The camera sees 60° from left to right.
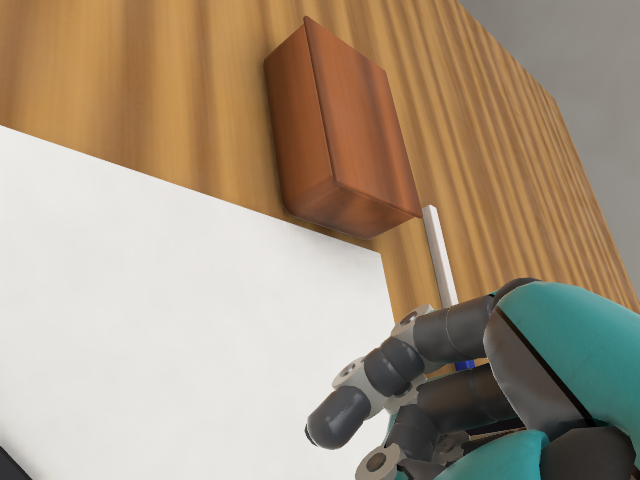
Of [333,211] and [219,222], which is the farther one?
[333,211]

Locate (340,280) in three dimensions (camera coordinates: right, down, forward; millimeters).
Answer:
(13, 26, 356)

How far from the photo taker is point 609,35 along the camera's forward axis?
1.832m

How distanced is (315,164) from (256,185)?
0.039m

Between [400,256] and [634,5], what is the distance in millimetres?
1839

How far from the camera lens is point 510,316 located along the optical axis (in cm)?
7.8

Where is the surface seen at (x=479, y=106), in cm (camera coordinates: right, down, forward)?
(21.6, -18.1, 75.0)

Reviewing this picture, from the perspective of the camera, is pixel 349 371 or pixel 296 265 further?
pixel 296 265

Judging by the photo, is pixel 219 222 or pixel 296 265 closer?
pixel 219 222

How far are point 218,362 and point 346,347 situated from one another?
0.098m

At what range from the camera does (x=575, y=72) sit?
1.886m

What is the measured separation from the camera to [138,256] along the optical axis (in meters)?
0.251

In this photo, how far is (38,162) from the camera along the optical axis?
0.233 metres

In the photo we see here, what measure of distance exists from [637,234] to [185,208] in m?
1.703

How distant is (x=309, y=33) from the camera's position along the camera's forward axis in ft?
1.185

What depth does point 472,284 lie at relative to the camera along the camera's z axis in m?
0.508

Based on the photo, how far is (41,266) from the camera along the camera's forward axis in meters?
0.216

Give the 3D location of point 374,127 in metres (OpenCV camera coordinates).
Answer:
(0.037, -0.076, 0.375)

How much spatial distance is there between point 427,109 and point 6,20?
0.437m

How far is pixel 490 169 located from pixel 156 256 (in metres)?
0.516

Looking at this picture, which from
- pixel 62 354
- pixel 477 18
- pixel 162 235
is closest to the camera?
pixel 62 354

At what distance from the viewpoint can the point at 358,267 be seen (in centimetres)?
37.7

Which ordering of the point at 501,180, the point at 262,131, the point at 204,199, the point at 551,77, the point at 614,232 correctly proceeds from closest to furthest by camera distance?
the point at 204,199
the point at 262,131
the point at 501,180
the point at 614,232
the point at 551,77
